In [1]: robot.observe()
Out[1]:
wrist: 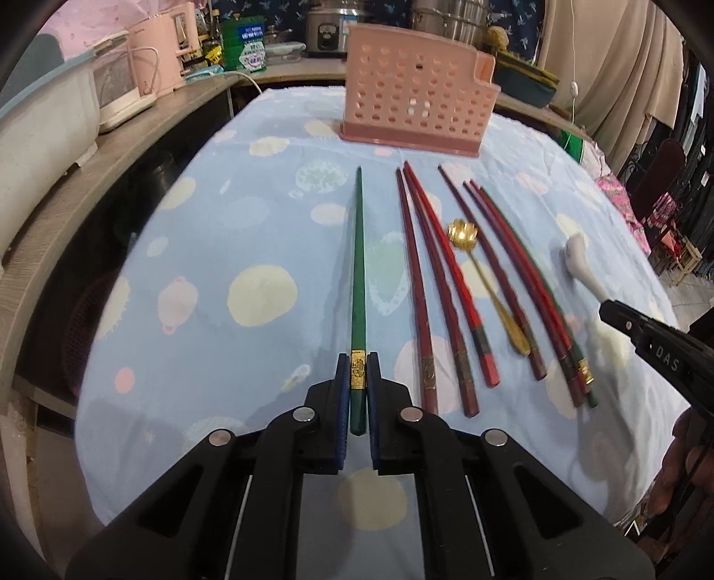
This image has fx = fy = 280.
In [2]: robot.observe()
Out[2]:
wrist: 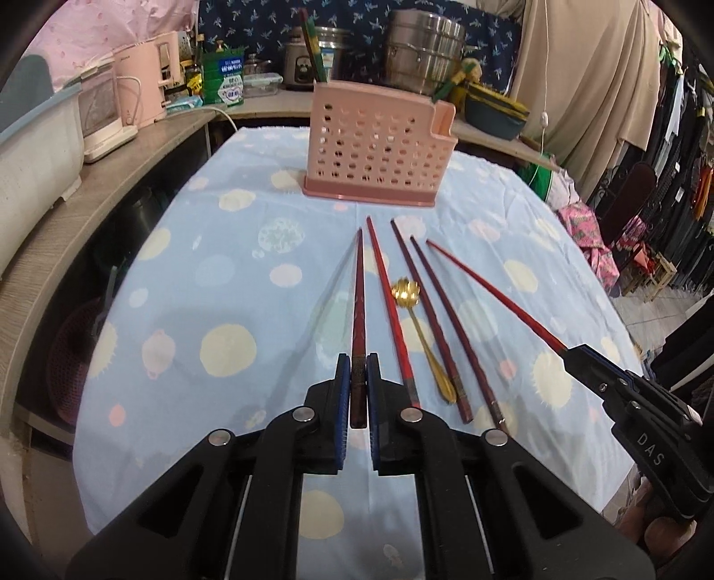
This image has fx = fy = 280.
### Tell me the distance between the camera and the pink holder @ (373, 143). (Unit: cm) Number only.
28.5

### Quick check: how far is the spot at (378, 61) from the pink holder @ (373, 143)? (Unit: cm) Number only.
104.6

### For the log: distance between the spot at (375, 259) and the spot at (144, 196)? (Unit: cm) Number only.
54.9

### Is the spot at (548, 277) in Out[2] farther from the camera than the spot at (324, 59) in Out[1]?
no

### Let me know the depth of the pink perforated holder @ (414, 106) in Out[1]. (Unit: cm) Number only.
25.2

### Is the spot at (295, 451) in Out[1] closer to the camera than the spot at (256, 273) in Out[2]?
yes

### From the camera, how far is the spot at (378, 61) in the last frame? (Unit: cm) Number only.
90.2

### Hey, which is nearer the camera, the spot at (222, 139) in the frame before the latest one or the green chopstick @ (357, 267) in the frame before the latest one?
green chopstick @ (357, 267) in the frame before the latest one

